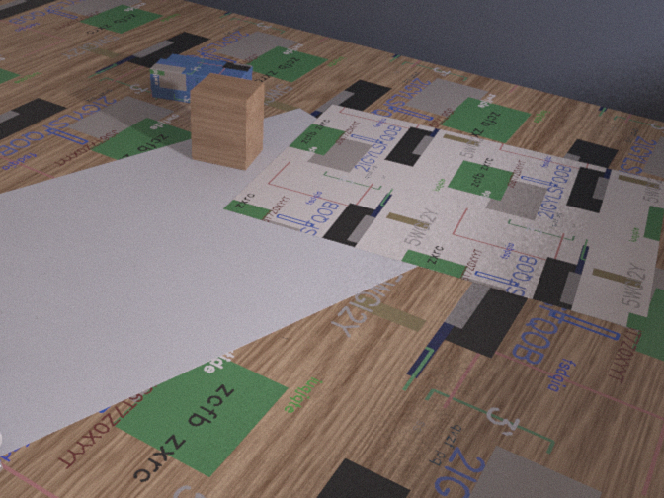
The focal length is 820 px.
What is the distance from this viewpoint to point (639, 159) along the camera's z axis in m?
0.711

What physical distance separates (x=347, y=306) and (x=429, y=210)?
13.6cm

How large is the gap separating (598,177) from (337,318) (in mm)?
293

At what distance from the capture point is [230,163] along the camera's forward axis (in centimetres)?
64.8

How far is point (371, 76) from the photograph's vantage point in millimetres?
823

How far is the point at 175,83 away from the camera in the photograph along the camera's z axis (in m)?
0.736

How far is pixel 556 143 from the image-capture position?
725 mm

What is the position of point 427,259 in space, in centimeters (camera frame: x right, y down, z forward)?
(6.5, 0.7, 56.4)

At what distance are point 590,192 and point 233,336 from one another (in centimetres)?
32.9

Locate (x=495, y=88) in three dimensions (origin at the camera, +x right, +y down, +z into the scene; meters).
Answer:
(0.162, -0.159, 0.818)

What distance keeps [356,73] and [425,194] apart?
0.238 meters

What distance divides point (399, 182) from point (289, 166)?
3.53 inches

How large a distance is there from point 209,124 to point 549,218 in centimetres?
26.9

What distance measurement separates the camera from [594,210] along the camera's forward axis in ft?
2.077

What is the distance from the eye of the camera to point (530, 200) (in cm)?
64.0

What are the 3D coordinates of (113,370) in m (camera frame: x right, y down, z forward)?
(-0.123, 0.068, 0.452)

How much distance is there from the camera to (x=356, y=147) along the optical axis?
2.273ft

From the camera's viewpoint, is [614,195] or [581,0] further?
[581,0]

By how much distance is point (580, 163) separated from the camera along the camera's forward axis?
0.696 meters
